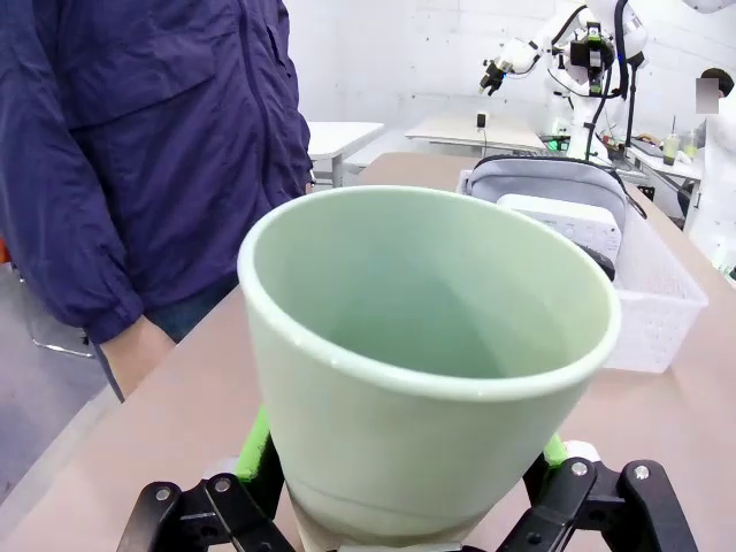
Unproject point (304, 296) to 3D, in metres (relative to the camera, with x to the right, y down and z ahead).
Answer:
(-0.020, 0.000, 0.115)

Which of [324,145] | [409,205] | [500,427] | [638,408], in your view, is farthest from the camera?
[324,145]

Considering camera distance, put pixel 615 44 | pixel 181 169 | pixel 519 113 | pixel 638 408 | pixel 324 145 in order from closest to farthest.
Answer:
pixel 638 408 → pixel 181 169 → pixel 615 44 → pixel 324 145 → pixel 519 113

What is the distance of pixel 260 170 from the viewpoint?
44.3 centimetres

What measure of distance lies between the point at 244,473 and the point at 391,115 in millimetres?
2847

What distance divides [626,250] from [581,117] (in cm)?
146.2

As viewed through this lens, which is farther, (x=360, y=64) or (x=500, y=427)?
(x=360, y=64)

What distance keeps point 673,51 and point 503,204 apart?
3055mm

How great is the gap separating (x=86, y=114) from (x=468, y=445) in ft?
1.340

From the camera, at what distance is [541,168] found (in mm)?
424

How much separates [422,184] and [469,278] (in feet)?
1.961

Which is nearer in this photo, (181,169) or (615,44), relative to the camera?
(181,169)

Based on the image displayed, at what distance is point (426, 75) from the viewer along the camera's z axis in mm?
2478

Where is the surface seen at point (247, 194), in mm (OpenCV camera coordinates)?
(-140, -111, 427)

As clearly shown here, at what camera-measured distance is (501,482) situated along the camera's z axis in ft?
0.264

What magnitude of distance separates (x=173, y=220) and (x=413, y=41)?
262.3cm

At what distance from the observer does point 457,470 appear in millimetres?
70

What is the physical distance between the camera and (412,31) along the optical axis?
2358 mm

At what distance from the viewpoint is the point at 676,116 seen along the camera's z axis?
88.37 inches

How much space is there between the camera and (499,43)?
2282mm

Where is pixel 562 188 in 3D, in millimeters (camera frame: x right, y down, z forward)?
(207, -121, 418)

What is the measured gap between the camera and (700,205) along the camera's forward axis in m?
0.641

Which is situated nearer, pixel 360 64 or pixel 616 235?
pixel 616 235
